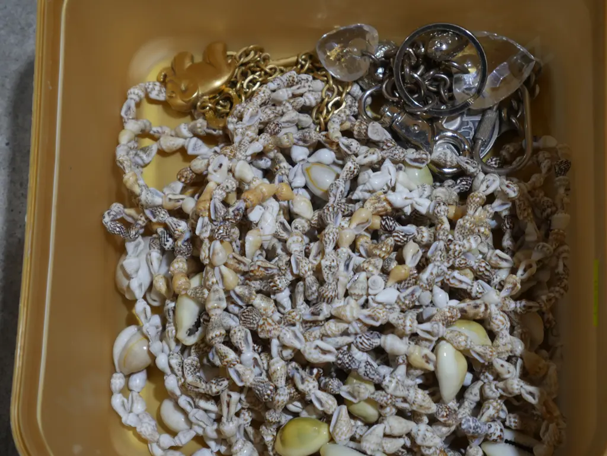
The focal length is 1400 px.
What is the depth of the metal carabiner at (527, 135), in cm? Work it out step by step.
Opposite edges: (522, 85), (521, 168)
Actual size ≈ 2.8 cm
Size in pixels = √((522 − 521)² + (168 − 85)²) = 83 px
Distance = focal length × actual size / size in pixels = 1400 × 2.8 / 83 = 47.2 cm
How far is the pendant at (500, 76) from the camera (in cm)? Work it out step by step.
Opposite edges: (486, 31), (486, 109)
Actual size ≈ 2.6 cm
Size in pixels = 109 − 31 = 78 px
Distance = focal length × actual size / size in pixels = 1400 × 2.6 / 78 = 46.7 cm
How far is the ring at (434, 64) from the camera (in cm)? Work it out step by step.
Opposite edges: (392, 69), (487, 69)
Actual size ≈ 3.1 cm
Size in pixels = 487 − 392 = 95 px
Distance = focal length × actual size / size in pixels = 1400 × 3.1 / 95 = 45.7 cm
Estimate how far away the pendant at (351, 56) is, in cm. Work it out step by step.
Opposite edges: (315, 50), (376, 50)
Actual size ≈ 2.0 cm
Size in pixels = 376 − 315 = 61 px
Distance = focal length × actual size / size in pixels = 1400 × 2.0 / 61 = 45.9 cm
